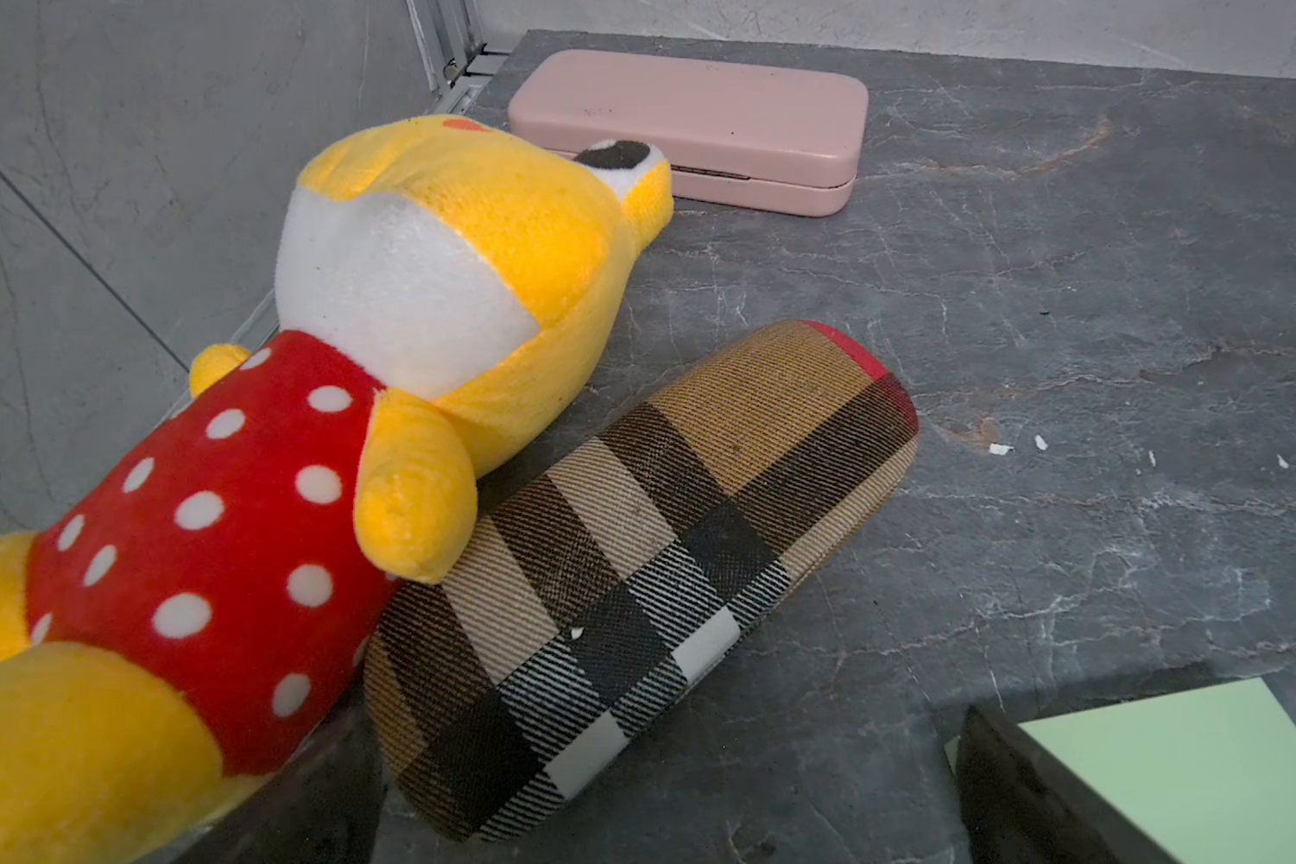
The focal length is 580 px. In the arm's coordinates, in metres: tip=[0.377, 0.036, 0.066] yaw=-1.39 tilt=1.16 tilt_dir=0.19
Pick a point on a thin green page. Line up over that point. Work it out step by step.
Thin green page: at (1202, 763)
Where the gripper would land: (674, 808)
Offset right in the image ≈ 0.117 m
Offset up in the image ≈ 0.005 m
Image right, in the arm's axes = (cos(yaw), sin(yaw)) = (cos(-1.39), sin(-1.39)) = (0.180, -0.984)
Image up, in the arm's axes = (-sin(yaw), cos(yaw)) = (0.984, 0.180)
Move = offset right * image right + offset up * image up = 0.117 * (0.180, -0.984) + 0.005 * (0.984, 0.180) = (0.026, -0.114) m
Goal = tip + move = (0.377, 0.036) + (0.026, -0.114) = (0.403, -0.078) m
Distance to move = sqrt(0.026^2 + (-0.114)^2) = 0.117 m
Lined up before moving (within 0.02 m)? 0.117 >= 0.02, so no
